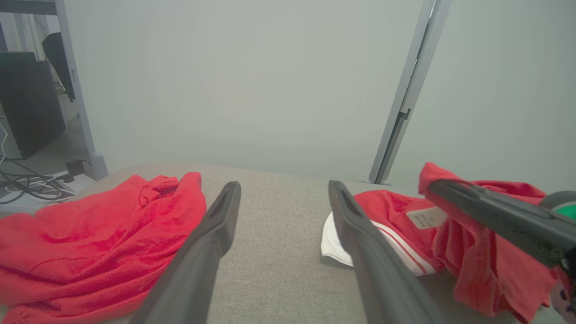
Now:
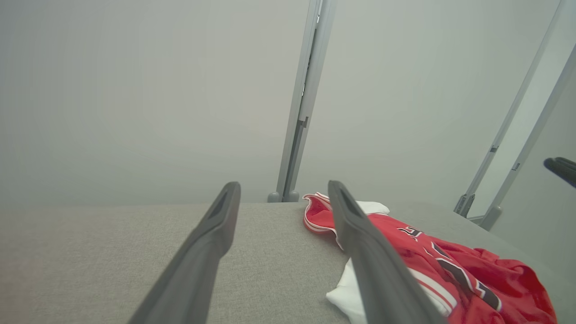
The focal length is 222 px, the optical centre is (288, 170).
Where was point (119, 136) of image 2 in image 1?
[251, 120]
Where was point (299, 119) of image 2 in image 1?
[401, 110]
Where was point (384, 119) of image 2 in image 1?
[497, 115]
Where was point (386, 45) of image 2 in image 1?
[506, 36]
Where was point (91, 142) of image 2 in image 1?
[232, 124]
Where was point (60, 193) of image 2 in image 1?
[207, 160]
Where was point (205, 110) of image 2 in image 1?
[318, 101]
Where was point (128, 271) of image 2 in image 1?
[283, 206]
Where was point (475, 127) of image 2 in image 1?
out of view
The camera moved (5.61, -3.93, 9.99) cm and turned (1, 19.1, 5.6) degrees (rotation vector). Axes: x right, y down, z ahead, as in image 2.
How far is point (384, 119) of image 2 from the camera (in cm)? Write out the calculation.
Same point in image 1: (497, 115)
Lens distortion: too large to triangulate
Estimated depth ≈ 76.6 cm
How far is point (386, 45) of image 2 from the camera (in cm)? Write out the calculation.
Same point in image 1: (506, 36)
Lens distortion: too large to triangulate
Estimated depth ≈ 66.0 cm
